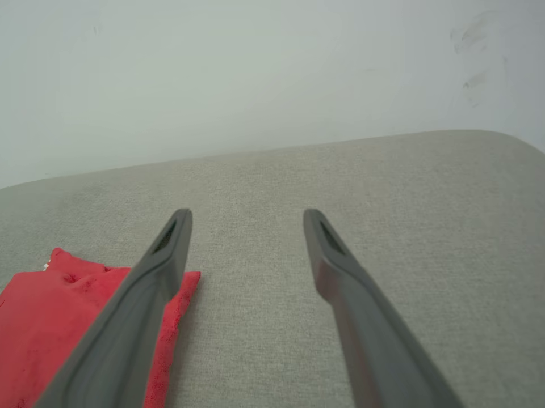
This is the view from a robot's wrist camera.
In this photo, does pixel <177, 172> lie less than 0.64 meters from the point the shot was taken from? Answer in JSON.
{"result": true}
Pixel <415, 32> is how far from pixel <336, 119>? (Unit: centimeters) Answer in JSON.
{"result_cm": 21.1}
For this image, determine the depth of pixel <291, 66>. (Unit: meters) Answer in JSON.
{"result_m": 0.579}
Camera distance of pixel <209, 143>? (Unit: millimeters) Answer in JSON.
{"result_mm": 692}
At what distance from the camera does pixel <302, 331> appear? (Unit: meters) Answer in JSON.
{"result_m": 0.225}
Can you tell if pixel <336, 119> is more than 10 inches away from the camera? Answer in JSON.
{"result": true}
